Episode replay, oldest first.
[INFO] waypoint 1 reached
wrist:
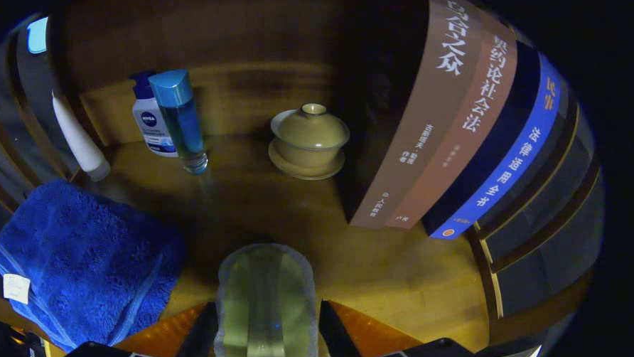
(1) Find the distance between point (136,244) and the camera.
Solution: 11.5cm
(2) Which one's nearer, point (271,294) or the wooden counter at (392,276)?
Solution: point (271,294)
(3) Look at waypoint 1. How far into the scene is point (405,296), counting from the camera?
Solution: 17.5cm
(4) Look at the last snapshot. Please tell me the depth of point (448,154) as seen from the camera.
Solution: 15.1cm
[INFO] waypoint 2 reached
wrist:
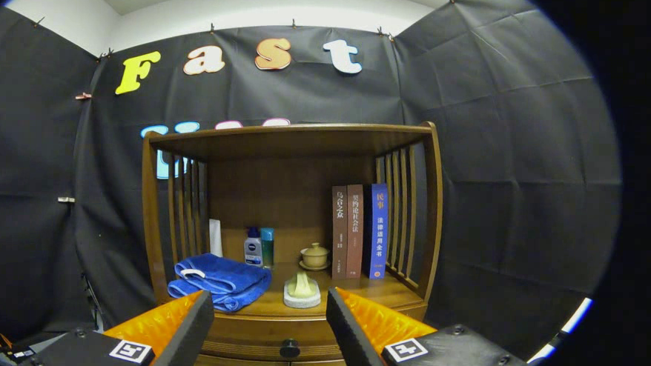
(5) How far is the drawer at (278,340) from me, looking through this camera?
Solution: 36.0cm
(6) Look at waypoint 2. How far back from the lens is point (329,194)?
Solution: 74.6cm
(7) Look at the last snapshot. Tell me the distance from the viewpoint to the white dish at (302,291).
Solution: 42.1cm
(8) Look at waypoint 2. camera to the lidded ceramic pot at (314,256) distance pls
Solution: 63.3cm
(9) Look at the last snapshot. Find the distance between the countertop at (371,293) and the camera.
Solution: 47.8cm
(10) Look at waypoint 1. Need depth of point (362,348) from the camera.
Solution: 7.5cm
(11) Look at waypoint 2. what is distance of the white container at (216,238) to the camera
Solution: 61.3cm
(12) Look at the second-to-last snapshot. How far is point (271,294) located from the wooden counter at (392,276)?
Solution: 11.8cm
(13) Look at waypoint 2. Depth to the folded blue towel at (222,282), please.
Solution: 40.6cm
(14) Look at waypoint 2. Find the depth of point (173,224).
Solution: 44.5cm
